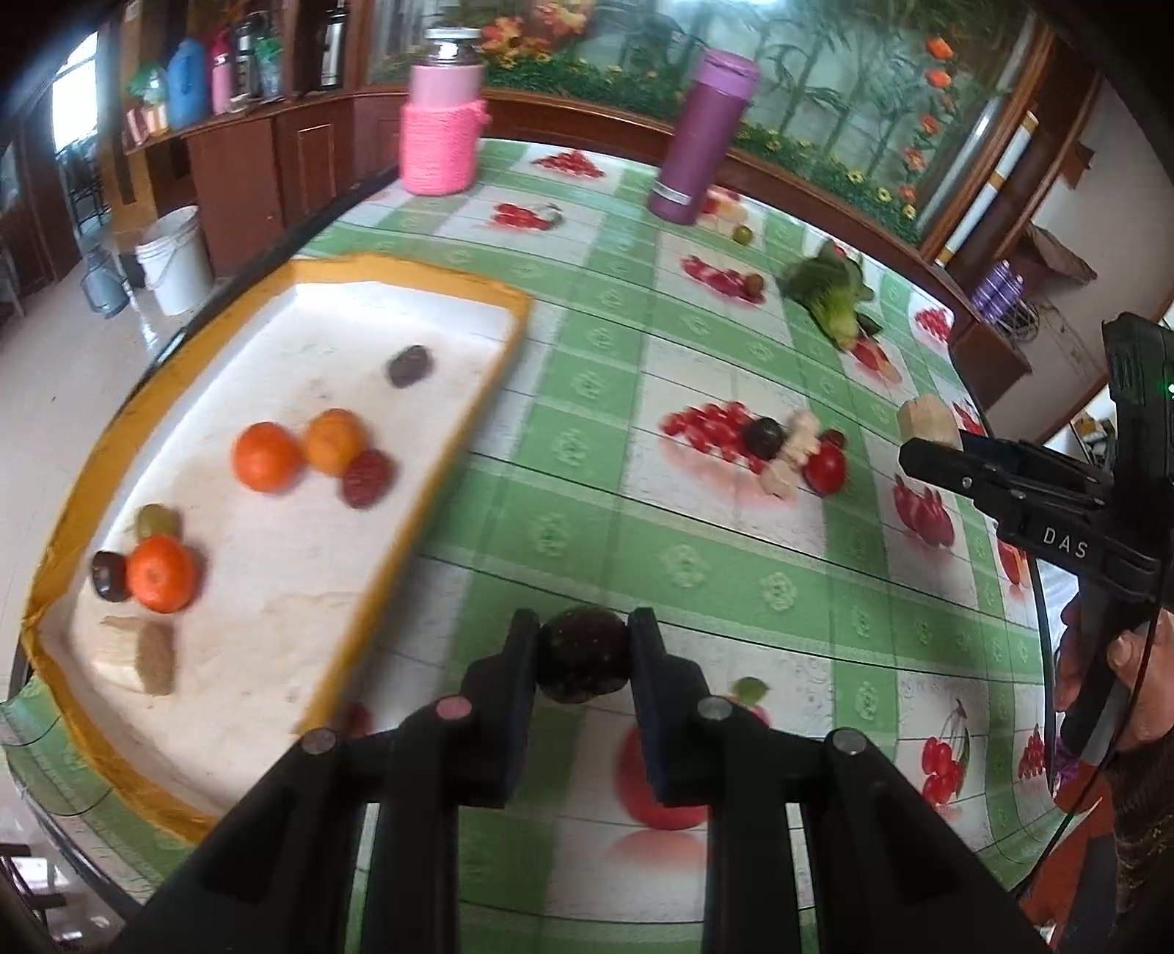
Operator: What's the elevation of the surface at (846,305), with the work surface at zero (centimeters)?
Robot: 3.9
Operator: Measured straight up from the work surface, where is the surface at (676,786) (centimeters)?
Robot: 11.7
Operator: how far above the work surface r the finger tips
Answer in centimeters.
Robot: 6.0
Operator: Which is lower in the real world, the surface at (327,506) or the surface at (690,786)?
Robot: surface at (327,506)
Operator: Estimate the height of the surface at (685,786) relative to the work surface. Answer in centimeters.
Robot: 11.7
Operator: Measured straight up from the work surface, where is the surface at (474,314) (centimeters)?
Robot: 2.0
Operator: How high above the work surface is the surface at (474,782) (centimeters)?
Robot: 11.1
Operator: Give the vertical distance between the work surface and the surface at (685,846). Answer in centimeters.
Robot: 0.0
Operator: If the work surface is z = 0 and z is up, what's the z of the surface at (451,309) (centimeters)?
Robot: 1.8
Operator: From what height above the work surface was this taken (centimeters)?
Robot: 18.8
